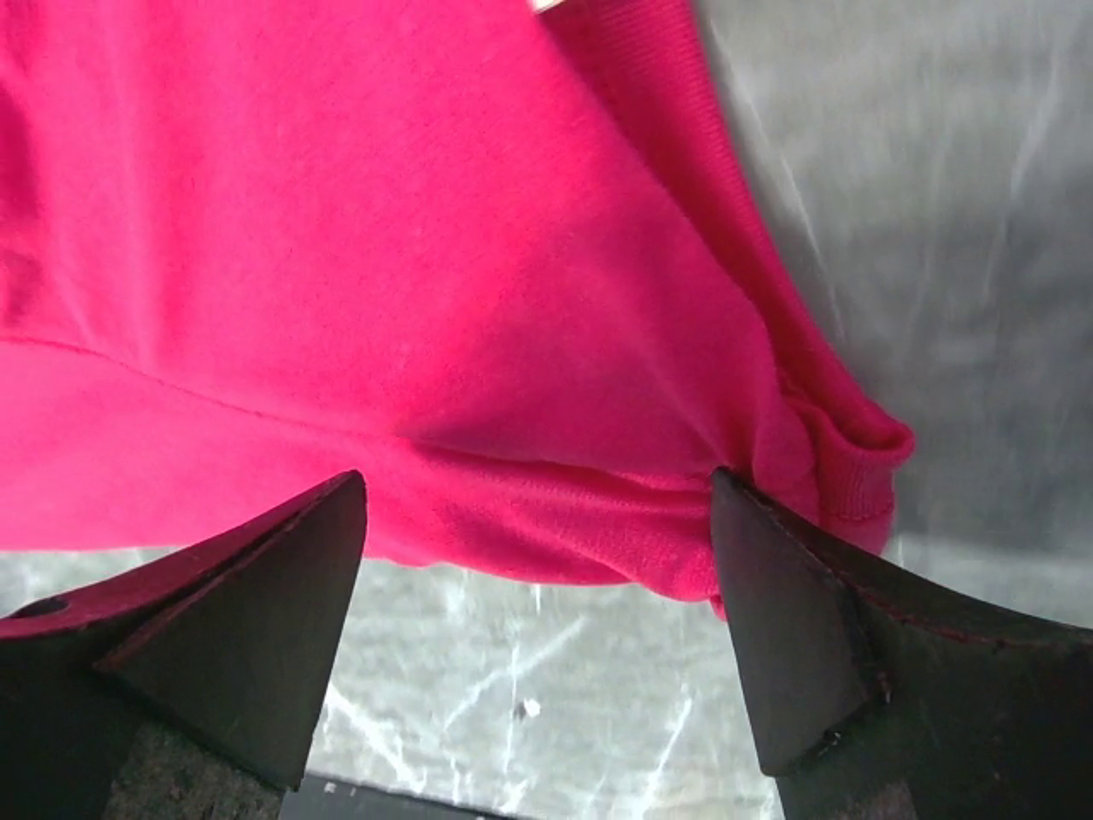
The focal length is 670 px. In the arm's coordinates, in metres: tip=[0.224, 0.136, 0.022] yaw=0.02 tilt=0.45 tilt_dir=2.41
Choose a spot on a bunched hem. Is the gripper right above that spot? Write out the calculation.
Bunched hem: pixel (543, 509)
Where the gripper would land: (541, 481)
Offset right in the image ≈ 0.001 m
Offset up in the image ≈ -0.008 m
Image right, in the arm's axes = (cos(yaw), sin(yaw)) = (cos(0.02), sin(0.02)) = (1.000, 0.020)
Image up, in the arm's axes = (-sin(yaw), cos(yaw)) = (-0.020, 1.000)
Move = offset right · image right + offset up · image up = 0.001 · (1.000, 0.020) + (-0.008) · (-0.020, 1.000) = (0.001, -0.008) m
New position = tip + move = (0.224, 0.136) + (0.001, -0.008) = (0.225, 0.128) m
Length of the move = √(0.001² + (-0.008)²) = 0.008 m
Lined up (within 0.02 m)? 0.008 < 0.02, so yes
